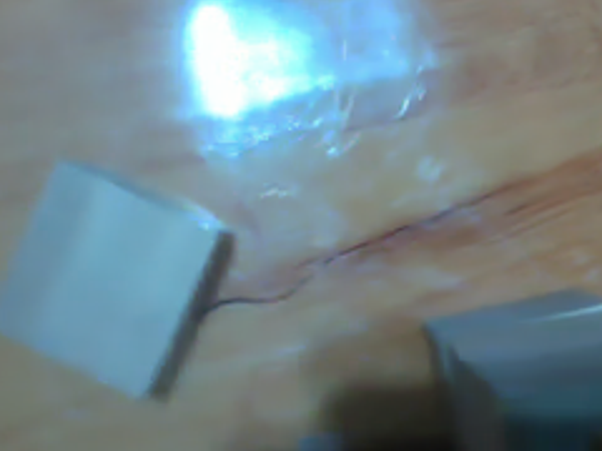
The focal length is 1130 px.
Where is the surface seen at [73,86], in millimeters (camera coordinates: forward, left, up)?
(423, 85, 52)

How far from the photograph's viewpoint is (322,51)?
42.3 cm

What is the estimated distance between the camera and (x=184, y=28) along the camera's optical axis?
0.423 m

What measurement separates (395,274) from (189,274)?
93 millimetres

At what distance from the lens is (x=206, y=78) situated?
42.3 cm

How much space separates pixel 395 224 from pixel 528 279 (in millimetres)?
53

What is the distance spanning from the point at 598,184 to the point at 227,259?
0.463 ft

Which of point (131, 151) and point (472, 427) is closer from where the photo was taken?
point (472, 427)

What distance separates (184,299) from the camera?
0.366 meters

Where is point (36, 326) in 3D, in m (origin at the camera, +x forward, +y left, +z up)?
(0.366, 0.086, -0.033)

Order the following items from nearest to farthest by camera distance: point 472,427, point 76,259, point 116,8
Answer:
point 472,427 < point 76,259 < point 116,8

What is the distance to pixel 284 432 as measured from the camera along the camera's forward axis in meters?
0.426

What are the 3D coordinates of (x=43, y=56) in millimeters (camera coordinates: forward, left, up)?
(423, 97, 64)

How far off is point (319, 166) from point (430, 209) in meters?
0.044

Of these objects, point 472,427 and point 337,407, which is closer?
point 472,427

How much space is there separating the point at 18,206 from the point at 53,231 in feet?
0.214

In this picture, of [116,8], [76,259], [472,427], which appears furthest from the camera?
[116,8]

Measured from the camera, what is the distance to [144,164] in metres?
0.424

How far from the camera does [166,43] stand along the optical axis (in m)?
0.423

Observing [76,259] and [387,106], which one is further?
[387,106]

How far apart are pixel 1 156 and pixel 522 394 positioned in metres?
0.244

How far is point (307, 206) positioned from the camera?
16.71 inches

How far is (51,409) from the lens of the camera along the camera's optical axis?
42.6 cm
